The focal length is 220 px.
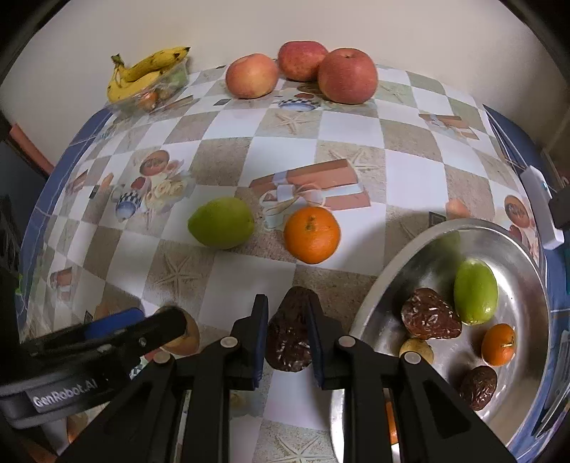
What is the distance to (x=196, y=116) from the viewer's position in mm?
248

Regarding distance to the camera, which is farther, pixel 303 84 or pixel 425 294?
pixel 303 84

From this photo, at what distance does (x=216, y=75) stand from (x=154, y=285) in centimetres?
38.7

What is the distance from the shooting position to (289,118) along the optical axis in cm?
21.5

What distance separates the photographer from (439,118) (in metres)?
0.208

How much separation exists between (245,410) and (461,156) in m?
0.320

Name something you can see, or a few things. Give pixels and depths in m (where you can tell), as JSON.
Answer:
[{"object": "small yellowish fruit", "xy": [417, 347]}, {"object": "metal bowl", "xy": [378, 303], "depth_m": 0.115}, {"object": "orange", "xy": [312, 234], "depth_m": 0.136}, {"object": "table", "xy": [232, 171], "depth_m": 0.199}, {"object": "green fruit", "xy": [222, 223], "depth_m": 0.145}, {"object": "dark brown wrinkled fruit", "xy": [290, 338], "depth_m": 0.114}]

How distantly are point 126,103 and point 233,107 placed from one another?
10.26 inches

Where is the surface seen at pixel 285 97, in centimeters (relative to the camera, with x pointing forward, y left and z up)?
(24.3, -0.2, 19.6)

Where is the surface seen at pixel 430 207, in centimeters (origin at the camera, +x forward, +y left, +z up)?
(15.9, -12.8, 3.2)

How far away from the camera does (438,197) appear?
16.0cm

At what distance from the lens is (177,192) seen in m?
0.204

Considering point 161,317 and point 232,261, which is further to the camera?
point 232,261

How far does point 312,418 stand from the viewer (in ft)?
0.390

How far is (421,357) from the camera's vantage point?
0.064 meters

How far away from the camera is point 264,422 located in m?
0.121

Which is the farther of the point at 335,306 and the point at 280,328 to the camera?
the point at 335,306

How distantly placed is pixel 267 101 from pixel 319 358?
0.286 m
